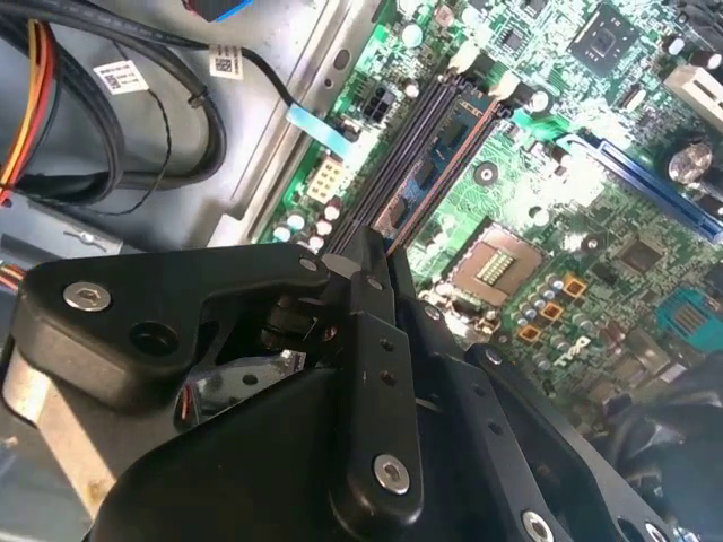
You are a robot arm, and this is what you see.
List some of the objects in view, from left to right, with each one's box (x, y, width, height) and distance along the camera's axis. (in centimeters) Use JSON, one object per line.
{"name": "black cable bundle", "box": [0, 0, 295, 204], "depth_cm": 15.9}
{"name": "green computer motherboard", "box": [261, 0, 462, 431], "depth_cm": 23.6}
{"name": "blue RAM module", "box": [374, 90, 123, 156], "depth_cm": 20.4}
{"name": "blue RAM module", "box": [557, 134, 166, 109], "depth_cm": 22.1}

